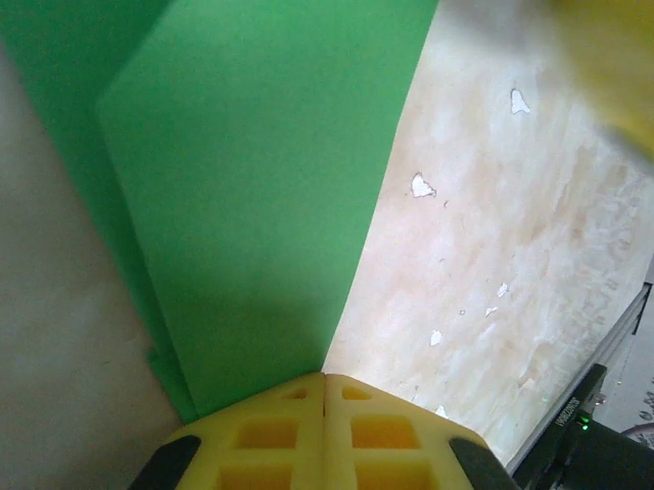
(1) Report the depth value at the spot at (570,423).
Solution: ~32.6 cm.
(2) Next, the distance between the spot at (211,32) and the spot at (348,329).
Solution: ~6.9 cm.
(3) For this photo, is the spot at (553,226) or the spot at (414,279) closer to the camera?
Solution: The spot at (414,279).
